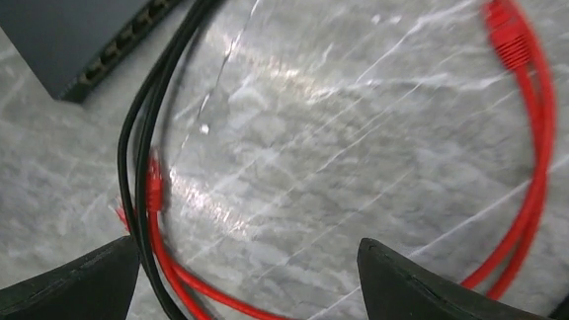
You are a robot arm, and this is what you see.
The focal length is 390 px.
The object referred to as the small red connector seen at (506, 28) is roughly 0.04 m long.
